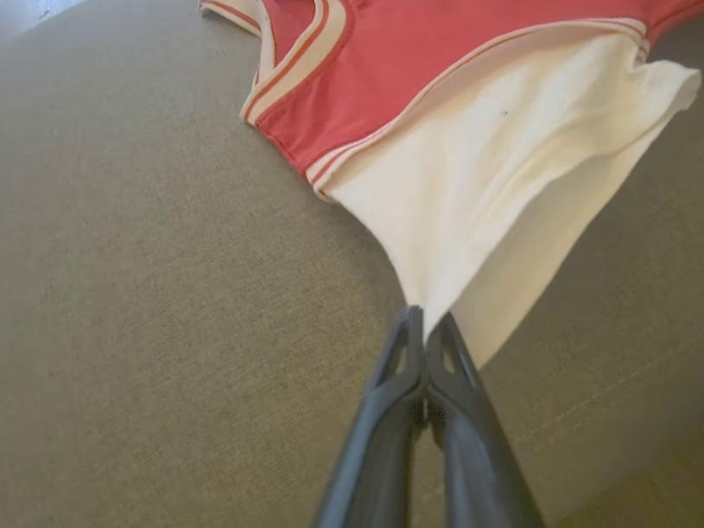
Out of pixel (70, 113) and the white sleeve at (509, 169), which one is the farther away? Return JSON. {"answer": "pixel (70, 113)"}
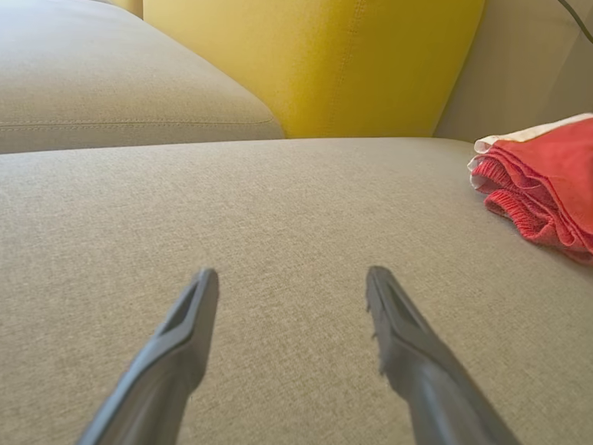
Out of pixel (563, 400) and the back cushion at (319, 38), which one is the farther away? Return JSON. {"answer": "back cushion at (319, 38)"}
